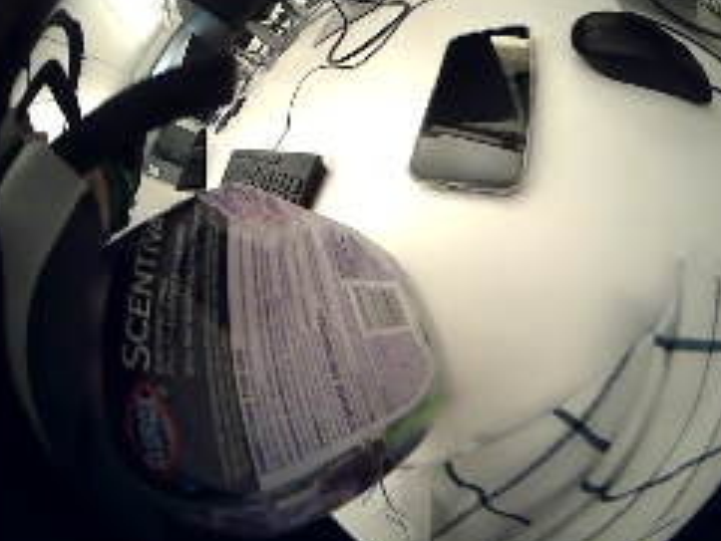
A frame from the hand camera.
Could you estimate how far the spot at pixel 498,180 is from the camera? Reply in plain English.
The range from the camera to the spot at pixel 498,180 is 9.7 centimetres.
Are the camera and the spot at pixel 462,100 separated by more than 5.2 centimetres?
yes
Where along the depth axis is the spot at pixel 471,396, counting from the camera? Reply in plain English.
The distance from the camera to the spot at pixel 471,396 comes out to 9.7 centimetres.
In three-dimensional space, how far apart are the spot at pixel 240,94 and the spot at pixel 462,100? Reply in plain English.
In the real scene, the spot at pixel 240,94 and the spot at pixel 462,100 are separated by 151.5 centimetres, point to point.
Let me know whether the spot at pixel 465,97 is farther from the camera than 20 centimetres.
no
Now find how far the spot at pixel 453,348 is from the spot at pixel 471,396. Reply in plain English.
distance from the spot at pixel 471,396 to the spot at pixel 453,348 is roughly 2.7 centimetres
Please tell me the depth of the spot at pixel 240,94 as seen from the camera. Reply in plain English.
From where the picture was taken, the spot at pixel 240,94 is about 101.4 centimetres away.
